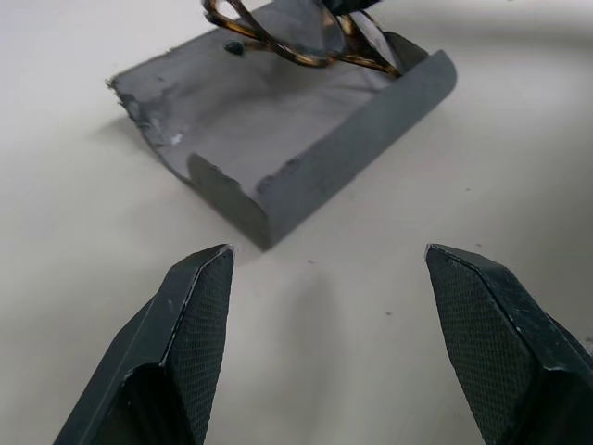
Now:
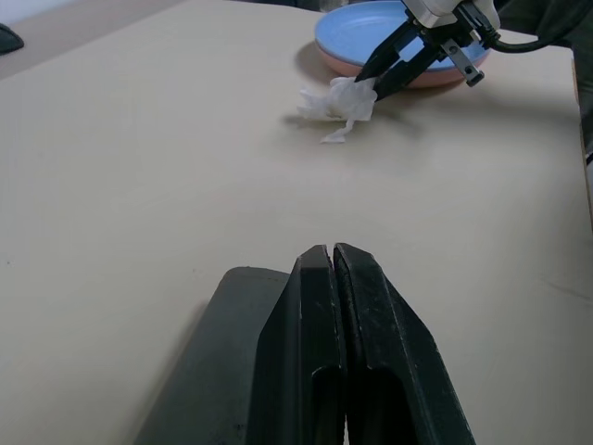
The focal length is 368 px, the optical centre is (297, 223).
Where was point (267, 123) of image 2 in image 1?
out of view
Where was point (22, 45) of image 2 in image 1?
out of view
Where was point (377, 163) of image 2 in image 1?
[510, 19]
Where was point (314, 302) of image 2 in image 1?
on the gripper
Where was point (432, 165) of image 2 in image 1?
[567, 30]
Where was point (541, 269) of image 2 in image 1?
out of view
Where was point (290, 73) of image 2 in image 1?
out of view
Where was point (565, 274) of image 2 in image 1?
out of view
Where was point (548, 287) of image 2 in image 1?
out of view
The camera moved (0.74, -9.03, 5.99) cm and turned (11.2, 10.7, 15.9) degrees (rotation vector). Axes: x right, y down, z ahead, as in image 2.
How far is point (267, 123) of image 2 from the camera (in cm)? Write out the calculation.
Match in image 1: out of view, so can't triangulate
Depth ≈ 33.2 cm
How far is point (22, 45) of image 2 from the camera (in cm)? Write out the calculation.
Match in image 1: out of view, so can't triangulate
Depth ≈ 53.1 cm
